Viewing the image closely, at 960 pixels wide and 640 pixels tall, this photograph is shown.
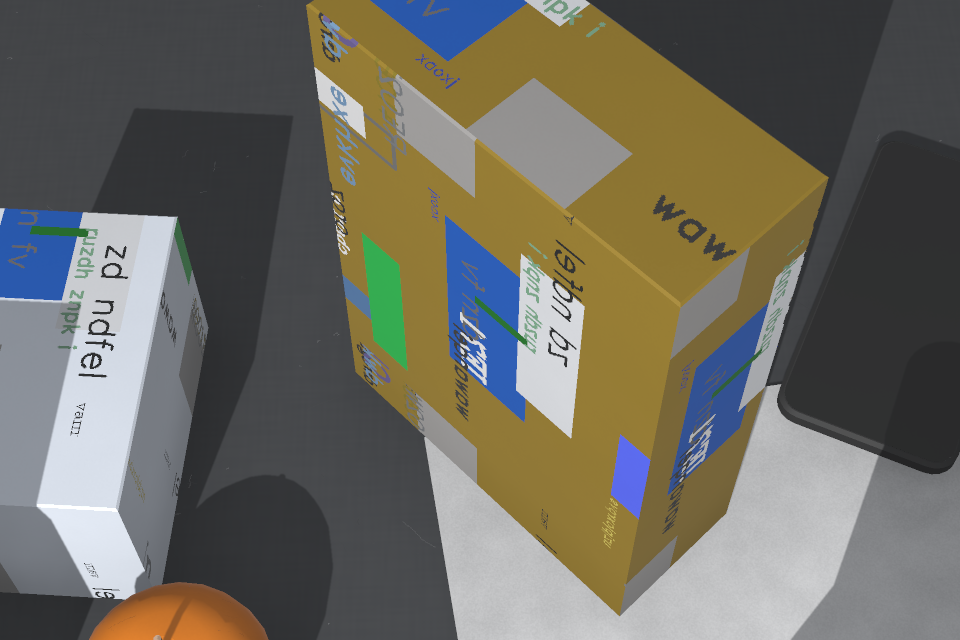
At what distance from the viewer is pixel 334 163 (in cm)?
51.7

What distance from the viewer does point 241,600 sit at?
0.588 metres

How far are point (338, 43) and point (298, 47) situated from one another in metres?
0.282

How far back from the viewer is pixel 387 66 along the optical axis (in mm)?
445

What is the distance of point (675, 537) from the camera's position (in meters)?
0.566

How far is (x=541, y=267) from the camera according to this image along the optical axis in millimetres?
449

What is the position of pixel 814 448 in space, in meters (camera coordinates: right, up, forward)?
(0.131, -0.050, 0.619)

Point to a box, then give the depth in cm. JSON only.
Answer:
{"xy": [559, 263], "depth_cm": 43.9}

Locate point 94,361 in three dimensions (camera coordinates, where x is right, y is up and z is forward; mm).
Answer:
(-134, -14, 551)

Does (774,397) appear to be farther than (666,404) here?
Yes

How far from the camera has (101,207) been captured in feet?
2.245

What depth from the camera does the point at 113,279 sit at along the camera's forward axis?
1.867 ft

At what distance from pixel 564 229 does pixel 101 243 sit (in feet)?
0.730

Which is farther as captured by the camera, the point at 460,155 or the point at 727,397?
the point at 727,397

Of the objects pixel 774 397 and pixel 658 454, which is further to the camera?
pixel 774 397

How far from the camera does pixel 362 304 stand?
0.581m

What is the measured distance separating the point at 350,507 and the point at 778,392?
0.579 ft

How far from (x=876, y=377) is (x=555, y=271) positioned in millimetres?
231
